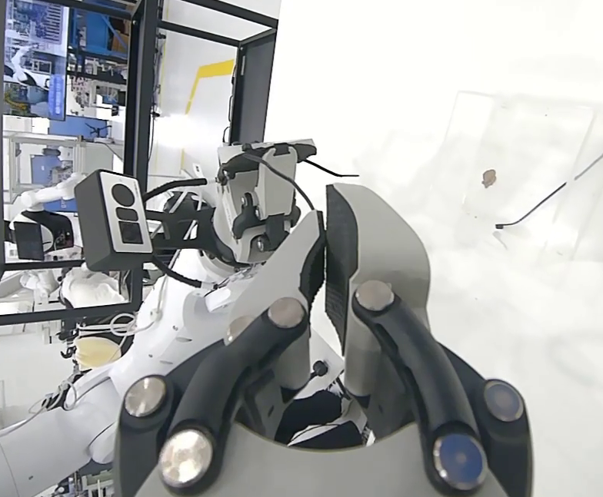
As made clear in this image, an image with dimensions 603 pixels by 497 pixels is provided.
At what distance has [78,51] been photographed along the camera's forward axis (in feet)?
8.40

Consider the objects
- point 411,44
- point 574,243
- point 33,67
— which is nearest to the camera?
point 574,243

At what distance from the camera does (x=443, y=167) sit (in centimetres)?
30.3

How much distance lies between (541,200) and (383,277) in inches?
8.05

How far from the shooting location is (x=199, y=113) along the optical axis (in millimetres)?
2593

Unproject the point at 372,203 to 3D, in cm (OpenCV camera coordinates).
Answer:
(2.0, -1.2, 10.5)

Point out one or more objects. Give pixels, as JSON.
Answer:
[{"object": "clear plastic sheet", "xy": [525, 129]}]

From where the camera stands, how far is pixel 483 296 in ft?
0.93

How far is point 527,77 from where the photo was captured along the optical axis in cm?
23.0

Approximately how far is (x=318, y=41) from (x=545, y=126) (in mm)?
324

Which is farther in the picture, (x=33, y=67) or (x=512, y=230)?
(x=33, y=67)

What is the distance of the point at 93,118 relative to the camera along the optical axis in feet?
9.40

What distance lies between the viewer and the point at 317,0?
445 millimetres

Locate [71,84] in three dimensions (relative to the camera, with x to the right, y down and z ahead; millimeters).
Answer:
(-1677, -1173, 2694)

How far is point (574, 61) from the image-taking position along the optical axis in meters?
0.20

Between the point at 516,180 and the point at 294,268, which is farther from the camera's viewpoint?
the point at 516,180

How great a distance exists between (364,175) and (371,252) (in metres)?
0.31

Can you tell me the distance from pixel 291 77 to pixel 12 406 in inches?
178.76
